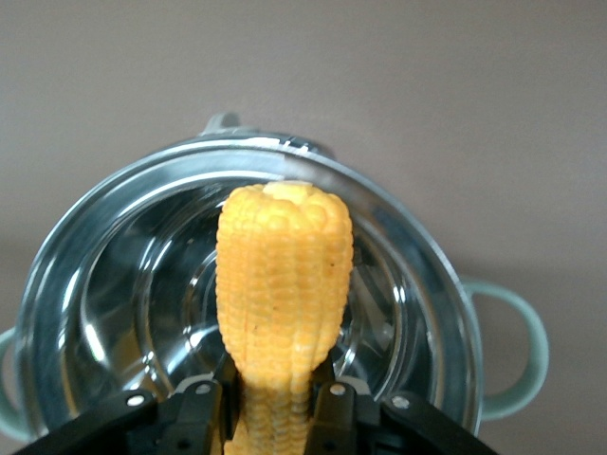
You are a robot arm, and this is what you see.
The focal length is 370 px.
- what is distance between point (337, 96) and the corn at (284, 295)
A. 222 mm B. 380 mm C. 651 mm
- A
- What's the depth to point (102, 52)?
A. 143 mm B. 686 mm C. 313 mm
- C
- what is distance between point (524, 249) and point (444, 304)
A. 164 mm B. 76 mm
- A
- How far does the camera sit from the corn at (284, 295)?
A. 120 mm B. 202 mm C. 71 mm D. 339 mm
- A
